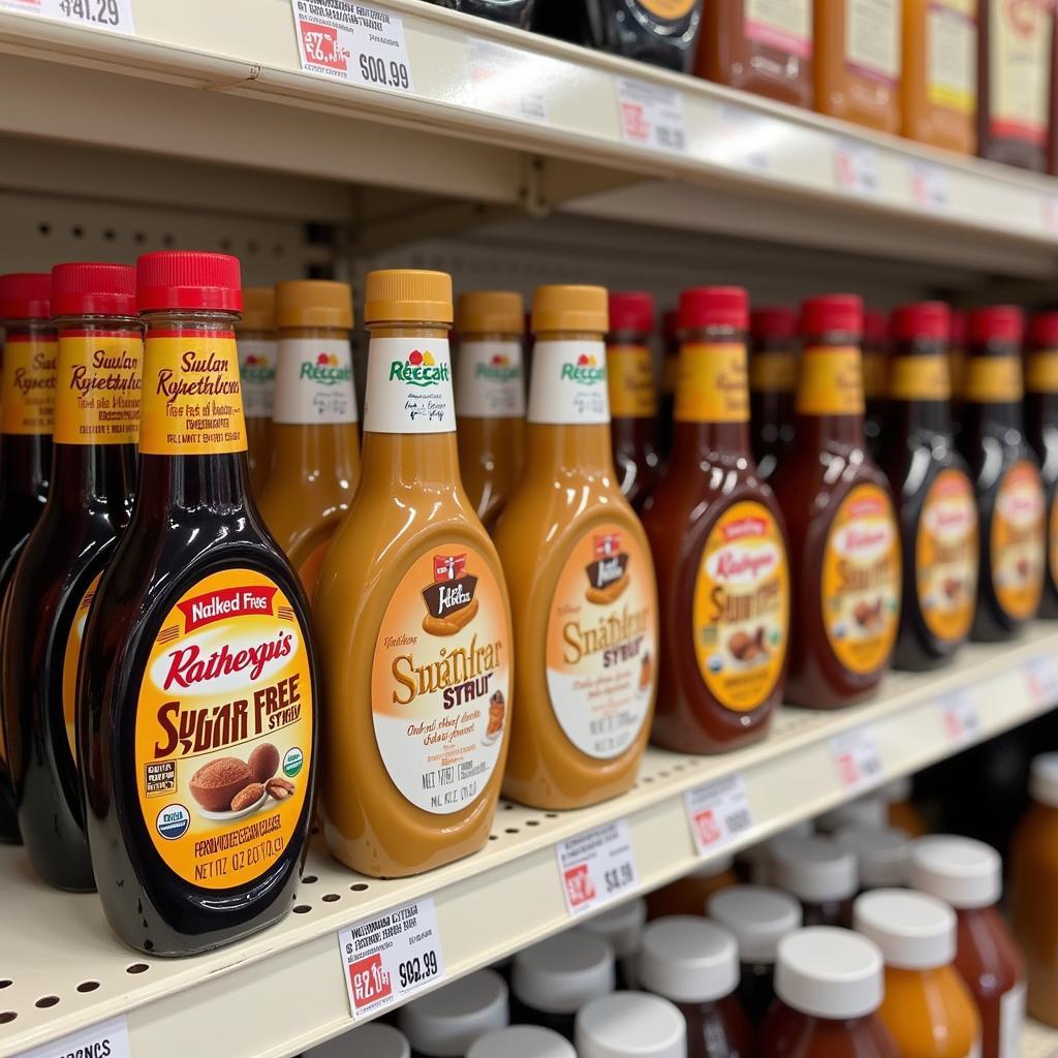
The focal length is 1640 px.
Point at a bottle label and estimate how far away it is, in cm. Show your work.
Location: (226, 733)
Endpoints: (214, 889), (239, 571)
Apparent size = √((239 - 214)² + (889 - 571)²) = 319 px
Actual size ≈ 10.5 cm
Depth = focal length · actual size / apparent size = 1640 · 10.5 / 319 = 54.0 cm
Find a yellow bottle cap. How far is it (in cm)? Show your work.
Location: (407, 297)
Endpoints: (364, 297), (450, 298)
Apparent size = √((450 - 364)² + (298 - 297)²) = 86 px
Actual size ≈ 3.0 cm
Depth = focal length · actual size / apparent size = 1640 · 3.0 / 86 = 57.2 cm
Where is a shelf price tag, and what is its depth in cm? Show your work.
Location: (391, 957)
Endpoints: (349, 1005), (435, 911)
Apparent size = √((435 - 349)² + (1005 - 911)²) = 127 px
Actual size ≈ 4.4 cm
Depth = focal length · actual size / apparent size = 1640 · 4.4 / 127 = 56.8 cm
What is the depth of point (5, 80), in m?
0.586
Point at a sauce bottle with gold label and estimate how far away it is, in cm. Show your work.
Location: (193, 653)
Endpoints: (193, 256), (199, 950)
Apparent size = √((199 - 193)² + (950 - 256)²) = 694 px
Actual size ≈ 22.6 cm
Depth = focal length · actual size / apparent size = 1640 · 22.6 / 694 = 53.4 cm
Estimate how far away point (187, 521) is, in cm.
53.3
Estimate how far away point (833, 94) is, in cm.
78.9
